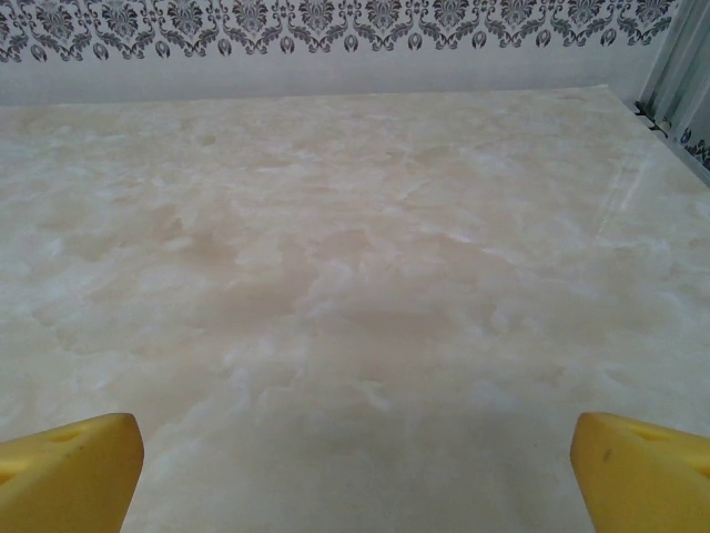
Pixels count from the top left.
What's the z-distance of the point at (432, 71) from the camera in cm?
42.3
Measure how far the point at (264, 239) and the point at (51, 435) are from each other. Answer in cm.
20.1
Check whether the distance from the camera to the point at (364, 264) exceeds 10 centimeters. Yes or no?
Yes.
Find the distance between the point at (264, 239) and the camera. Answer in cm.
27.4
